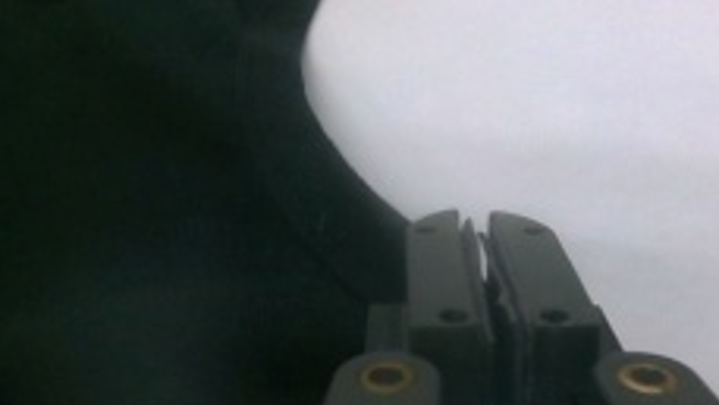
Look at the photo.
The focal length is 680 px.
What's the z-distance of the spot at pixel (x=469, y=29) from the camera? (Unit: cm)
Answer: I'd say 20.4cm.
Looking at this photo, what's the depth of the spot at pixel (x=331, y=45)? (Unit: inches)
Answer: Estimated at 8.4in.
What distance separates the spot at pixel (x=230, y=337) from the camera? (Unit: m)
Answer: 0.145m or so.
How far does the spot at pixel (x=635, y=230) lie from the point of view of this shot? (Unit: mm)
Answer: The depth is 153mm.
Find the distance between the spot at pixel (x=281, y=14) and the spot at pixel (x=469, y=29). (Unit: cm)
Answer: Estimated: 6.2cm.
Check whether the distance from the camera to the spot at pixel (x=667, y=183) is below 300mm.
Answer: yep
